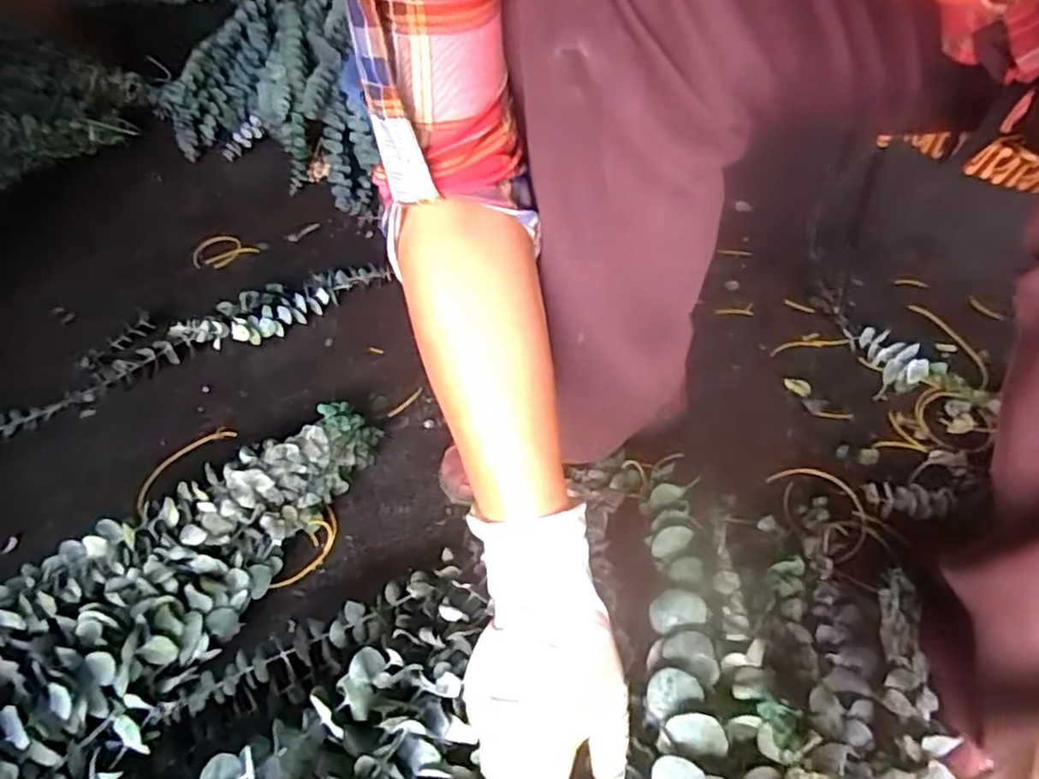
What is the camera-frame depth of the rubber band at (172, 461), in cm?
63.2
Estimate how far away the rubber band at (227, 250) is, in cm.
88.0
